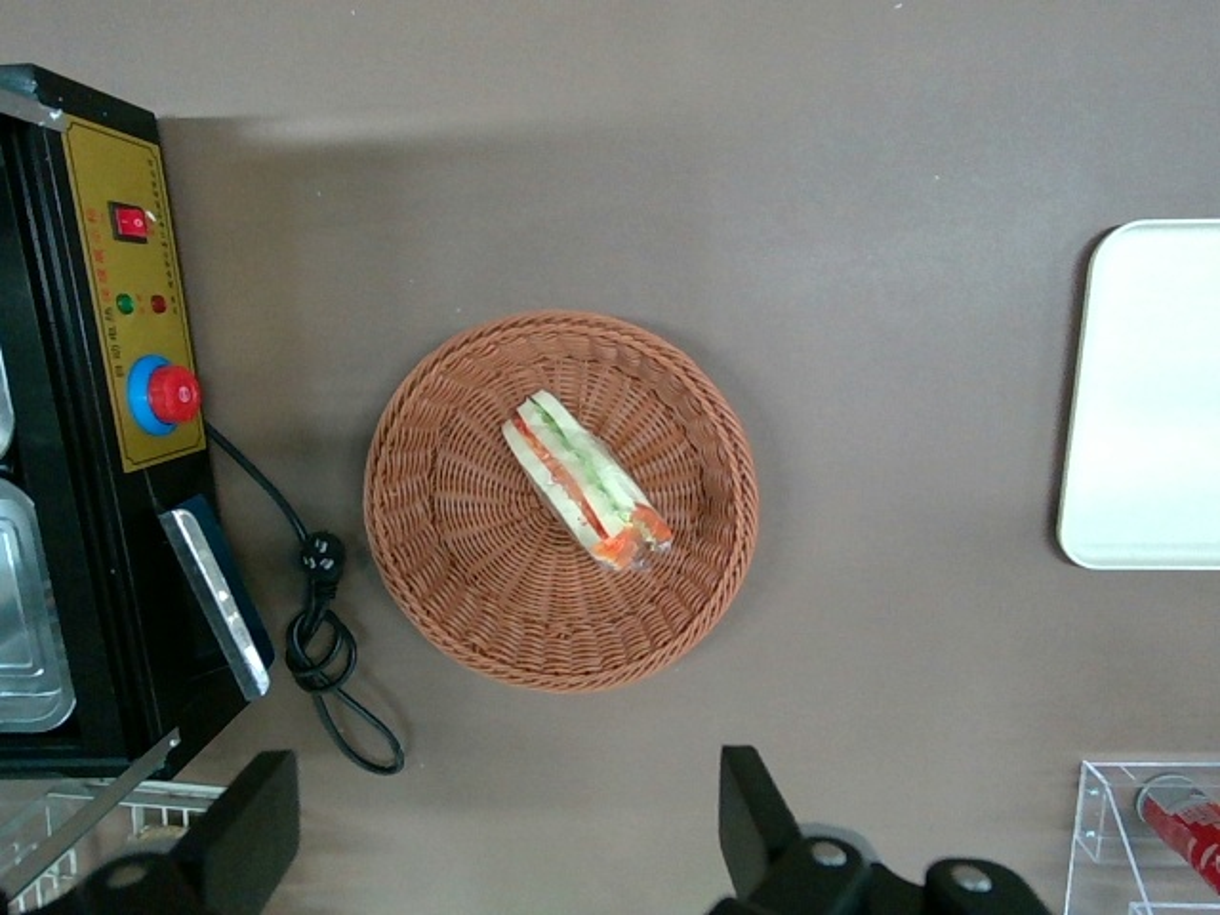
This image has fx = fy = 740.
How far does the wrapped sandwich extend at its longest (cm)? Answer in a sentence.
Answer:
In the real world, the longest dimension of the wrapped sandwich is about 15.8cm.
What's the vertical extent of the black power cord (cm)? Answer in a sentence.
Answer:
In this pose, the height of the black power cord is 2.8cm.
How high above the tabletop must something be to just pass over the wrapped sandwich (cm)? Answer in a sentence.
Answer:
Measured up from the tabletop, the highest point of the wrapped sandwich is at 12.9cm.
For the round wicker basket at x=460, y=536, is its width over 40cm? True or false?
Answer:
false
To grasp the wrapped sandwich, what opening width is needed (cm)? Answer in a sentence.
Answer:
Measured across, the wrapped sandwich comes to 5.1cm.
